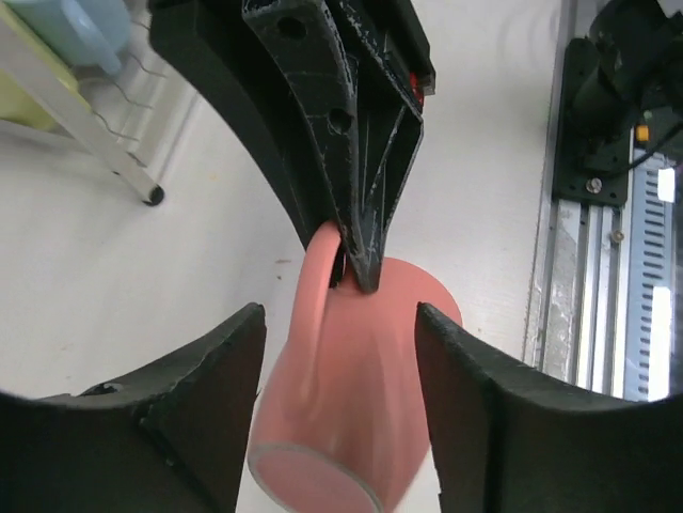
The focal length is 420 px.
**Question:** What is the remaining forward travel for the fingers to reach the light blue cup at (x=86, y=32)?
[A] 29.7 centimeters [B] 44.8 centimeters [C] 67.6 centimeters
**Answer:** [A] 29.7 centimeters

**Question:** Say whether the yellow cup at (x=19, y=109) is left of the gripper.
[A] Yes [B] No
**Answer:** [A] Yes

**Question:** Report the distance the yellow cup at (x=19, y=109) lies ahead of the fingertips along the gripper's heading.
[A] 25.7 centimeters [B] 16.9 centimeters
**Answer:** [A] 25.7 centimeters

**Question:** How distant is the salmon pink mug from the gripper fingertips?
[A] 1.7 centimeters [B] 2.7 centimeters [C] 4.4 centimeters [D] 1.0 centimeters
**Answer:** [C] 4.4 centimeters

